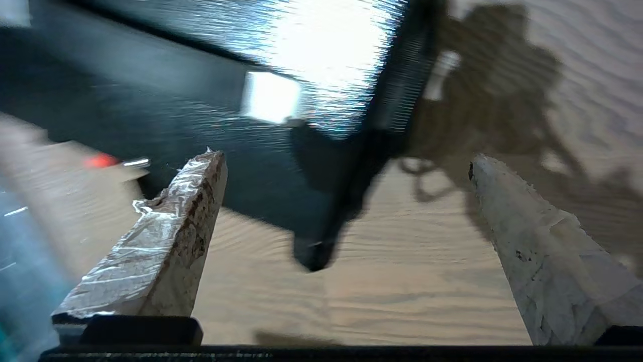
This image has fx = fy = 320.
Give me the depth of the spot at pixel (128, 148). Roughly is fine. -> About 22 cm from the camera.
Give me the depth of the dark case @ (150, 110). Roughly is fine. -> About 21 cm from the camera.
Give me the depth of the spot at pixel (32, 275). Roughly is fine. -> About 52 cm from the camera.
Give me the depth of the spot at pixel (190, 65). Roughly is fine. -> About 18 cm from the camera.
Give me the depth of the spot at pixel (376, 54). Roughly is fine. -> About 16 cm from the camera.
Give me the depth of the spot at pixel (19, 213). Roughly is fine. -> About 50 cm from the camera.
